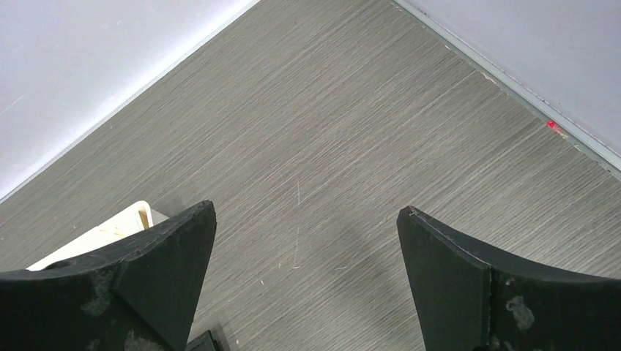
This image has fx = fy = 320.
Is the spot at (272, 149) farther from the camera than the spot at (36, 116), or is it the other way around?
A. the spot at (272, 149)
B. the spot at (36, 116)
B. the spot at (36, 116)

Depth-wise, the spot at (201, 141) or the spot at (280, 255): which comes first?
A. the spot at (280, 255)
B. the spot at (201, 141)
A. the spot at (280, 255)

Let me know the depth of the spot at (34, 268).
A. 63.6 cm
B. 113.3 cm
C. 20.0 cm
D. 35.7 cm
D. 35.7 cm

